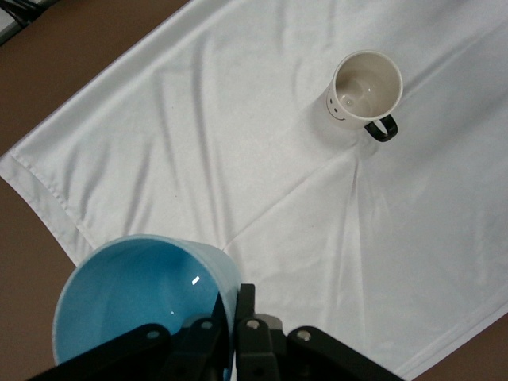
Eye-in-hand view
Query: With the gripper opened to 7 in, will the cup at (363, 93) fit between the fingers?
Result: yes
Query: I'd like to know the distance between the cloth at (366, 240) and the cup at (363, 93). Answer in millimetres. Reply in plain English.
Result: As the crow flies, the cloth at (366, 240) to the cup at (363, 93) is 235 mm.
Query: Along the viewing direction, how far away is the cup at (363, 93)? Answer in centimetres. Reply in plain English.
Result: The cup at (363, 93) has a depth from the camera of 48.6 cm.
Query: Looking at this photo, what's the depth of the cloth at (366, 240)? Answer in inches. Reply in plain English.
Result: The estimated depth of the cloth at (366, 240) from the camera is 19.5 in.
